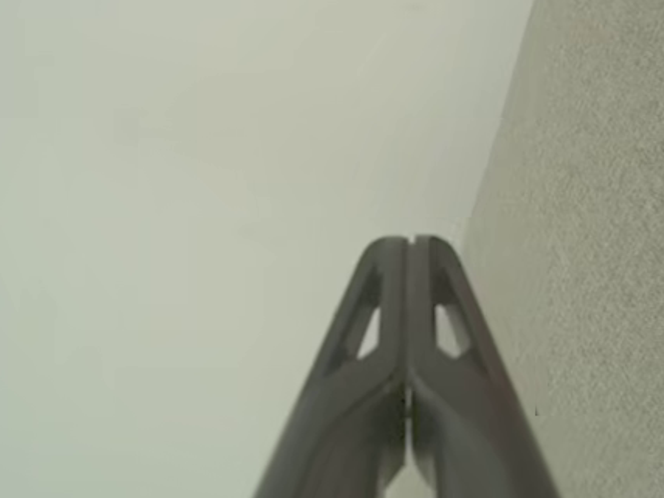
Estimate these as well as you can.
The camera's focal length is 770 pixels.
Behind the surface at (x=613, y=270), at a greater camera distance, sits the surface at (x=293, y=213), by 37.4 cm.
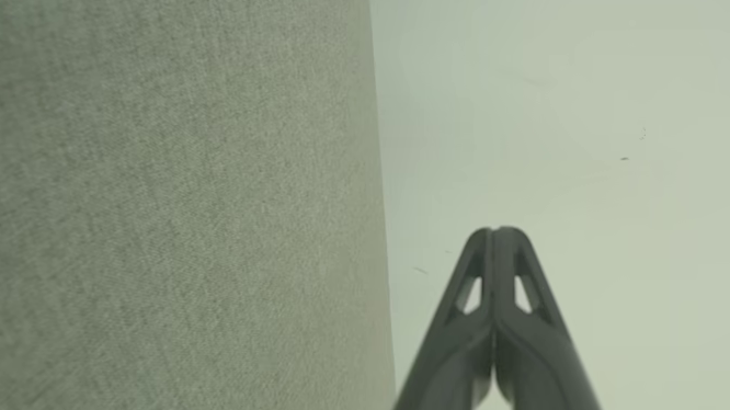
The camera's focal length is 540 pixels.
Behind the surface at (x=282, y=334), at a greater camera distance, sits the surface at (x=459, y=70), by 28.3 cm.
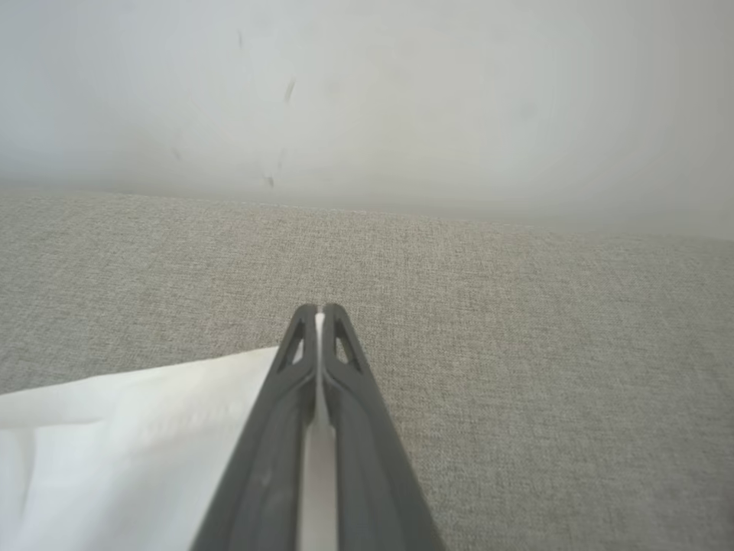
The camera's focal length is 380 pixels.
Behind the surface at (x=102, y=360), at a greater camera distance, sits the surface at (x=77, y=81), by 12.6 cm.
